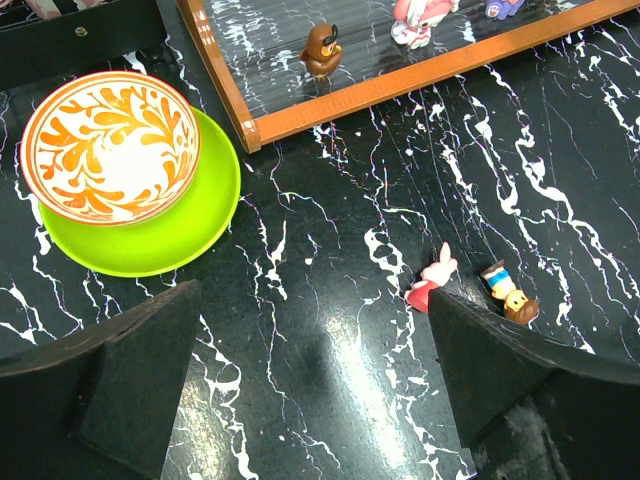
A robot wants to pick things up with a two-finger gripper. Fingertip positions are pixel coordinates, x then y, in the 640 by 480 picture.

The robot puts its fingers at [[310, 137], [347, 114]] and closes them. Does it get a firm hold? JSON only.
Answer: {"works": false, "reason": "misses"}

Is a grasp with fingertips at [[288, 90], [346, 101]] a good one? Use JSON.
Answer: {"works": false, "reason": "misses"}

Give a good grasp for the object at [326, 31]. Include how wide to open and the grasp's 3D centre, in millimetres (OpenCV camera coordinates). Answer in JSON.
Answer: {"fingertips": [[286, 56], [353, 67]], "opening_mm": 56, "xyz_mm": [-1, -152, 323]}

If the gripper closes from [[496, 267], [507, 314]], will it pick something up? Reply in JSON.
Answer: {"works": false, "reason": "too_narrow"}

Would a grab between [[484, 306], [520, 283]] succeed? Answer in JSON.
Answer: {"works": true}

